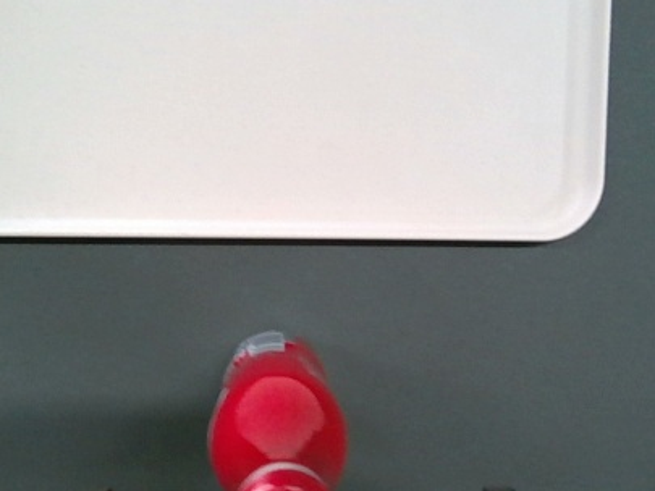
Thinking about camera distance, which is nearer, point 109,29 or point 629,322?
point 109,29

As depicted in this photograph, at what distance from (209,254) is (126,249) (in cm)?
4.2

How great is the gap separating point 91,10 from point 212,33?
0.060 m

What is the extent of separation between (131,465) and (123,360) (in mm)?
56

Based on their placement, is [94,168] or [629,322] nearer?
[94,168]

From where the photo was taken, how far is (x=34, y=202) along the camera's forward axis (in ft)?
1.029

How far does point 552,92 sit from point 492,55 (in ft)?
0.128

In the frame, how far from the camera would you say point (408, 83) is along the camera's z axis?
1.100ft

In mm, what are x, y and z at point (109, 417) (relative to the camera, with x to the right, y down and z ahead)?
(-114, 90, 319)

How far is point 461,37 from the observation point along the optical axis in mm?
338

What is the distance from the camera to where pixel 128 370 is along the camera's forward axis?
320mm

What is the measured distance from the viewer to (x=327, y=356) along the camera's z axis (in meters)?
0.332

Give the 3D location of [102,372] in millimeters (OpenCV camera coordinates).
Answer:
(-116, 66, 318)

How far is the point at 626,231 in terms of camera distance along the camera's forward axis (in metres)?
0.352

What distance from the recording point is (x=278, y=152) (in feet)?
1.075

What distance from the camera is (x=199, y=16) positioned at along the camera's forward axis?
322 millimetres

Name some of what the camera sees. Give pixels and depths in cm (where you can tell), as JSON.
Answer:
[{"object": "tray", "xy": [223, 67], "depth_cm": 32.4}, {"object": "coke bottle", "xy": [277, 465]}]
